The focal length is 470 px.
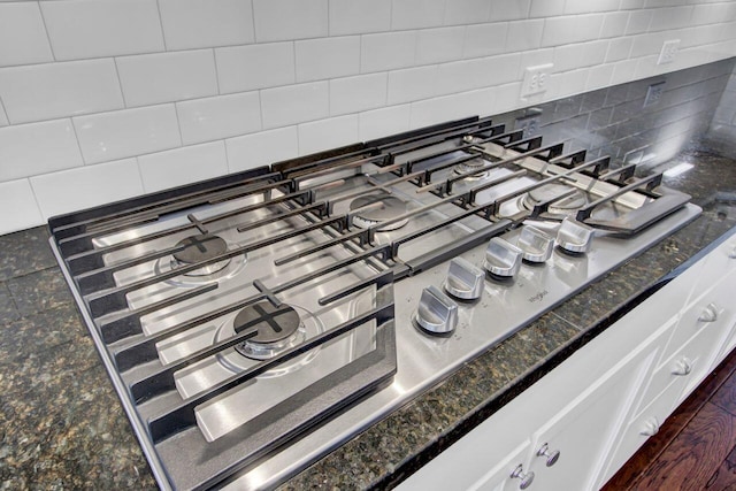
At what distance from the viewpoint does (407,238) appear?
72cm

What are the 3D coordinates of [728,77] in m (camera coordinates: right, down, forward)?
(1.58, -0.74, 2.08)

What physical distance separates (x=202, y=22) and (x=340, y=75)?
309 mm

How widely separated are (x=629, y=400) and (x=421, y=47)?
92 centimetres

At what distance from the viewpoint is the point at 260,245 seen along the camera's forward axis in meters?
0.70

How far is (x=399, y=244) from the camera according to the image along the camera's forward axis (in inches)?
28.5

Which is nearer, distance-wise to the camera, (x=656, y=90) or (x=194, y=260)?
(x=194, y=260)

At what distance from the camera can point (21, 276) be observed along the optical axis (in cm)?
73

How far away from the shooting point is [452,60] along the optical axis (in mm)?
1210

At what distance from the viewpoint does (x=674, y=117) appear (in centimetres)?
158

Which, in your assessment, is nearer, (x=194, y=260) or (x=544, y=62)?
(x=194, y=260)

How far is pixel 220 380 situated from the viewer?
1.81ft

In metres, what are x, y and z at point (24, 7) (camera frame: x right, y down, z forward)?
(-0.49, -0.34, 0.68)

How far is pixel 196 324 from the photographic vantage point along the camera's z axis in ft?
1.75

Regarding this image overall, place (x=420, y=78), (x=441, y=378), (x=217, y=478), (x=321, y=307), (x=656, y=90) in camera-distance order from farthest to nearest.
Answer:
1. (x=656, y=90)
2. (x=420, y=78)
3. (x=321, y=307)
4. (x=441, y=378)
5. (x=217, y=478)

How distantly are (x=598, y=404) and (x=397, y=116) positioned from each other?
773mm

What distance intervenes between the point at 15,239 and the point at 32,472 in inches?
19.7

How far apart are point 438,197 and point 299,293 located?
0.37 meters

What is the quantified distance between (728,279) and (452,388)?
1.01 metres

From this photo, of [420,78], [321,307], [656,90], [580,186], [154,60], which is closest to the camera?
[321,307]

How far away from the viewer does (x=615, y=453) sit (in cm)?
114

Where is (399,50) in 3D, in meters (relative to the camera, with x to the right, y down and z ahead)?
(0.07, -0.45, 1.10)

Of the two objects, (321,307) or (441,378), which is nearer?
(441,378)
